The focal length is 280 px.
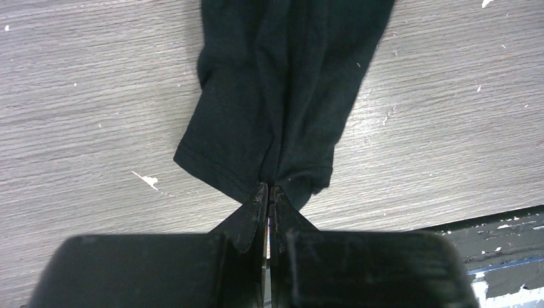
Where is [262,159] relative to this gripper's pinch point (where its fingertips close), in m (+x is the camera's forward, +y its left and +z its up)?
(0.058, 0.004, 0.015)

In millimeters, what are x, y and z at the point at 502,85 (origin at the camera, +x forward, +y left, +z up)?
(219, -184, 56)

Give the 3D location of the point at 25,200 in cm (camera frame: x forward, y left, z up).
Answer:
(21.2, 19.0, -3.5)

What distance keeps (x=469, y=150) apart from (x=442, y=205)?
0.056 meters

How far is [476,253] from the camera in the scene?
0.942ft

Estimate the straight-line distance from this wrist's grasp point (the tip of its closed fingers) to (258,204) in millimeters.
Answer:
40

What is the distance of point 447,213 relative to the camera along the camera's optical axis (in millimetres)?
263

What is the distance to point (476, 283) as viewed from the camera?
302mm

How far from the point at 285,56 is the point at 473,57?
14.5cm

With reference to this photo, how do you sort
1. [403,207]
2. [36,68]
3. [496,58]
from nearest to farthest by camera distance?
[36,68]
[496,58]
[403,207]

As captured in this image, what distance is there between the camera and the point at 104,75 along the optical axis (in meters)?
0.184

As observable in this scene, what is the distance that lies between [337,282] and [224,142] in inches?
6.99

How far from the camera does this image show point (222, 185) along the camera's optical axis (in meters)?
0.217

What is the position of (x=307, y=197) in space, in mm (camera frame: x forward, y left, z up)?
(232, -30, -35)

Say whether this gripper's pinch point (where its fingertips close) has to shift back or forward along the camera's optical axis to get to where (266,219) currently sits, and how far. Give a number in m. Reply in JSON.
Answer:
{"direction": "back", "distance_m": 0.053}

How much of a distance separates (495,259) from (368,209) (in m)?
0.170

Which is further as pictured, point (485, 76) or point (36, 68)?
point (485, 76)

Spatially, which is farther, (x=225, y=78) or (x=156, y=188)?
(x=156, y=188)

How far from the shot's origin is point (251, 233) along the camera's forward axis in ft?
0.266

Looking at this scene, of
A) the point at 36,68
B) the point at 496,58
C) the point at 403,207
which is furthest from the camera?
the point at 403,207

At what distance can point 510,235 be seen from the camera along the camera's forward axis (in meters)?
0.283

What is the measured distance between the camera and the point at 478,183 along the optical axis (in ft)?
0.831

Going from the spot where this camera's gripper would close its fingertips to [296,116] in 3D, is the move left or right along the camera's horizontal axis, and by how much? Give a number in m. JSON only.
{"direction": "right", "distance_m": 0.020}

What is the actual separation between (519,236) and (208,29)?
0.358 meters

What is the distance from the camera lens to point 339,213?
24.9cm

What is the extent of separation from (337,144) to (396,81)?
6.4 centimetres

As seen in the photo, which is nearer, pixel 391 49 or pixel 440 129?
pixel 391 49
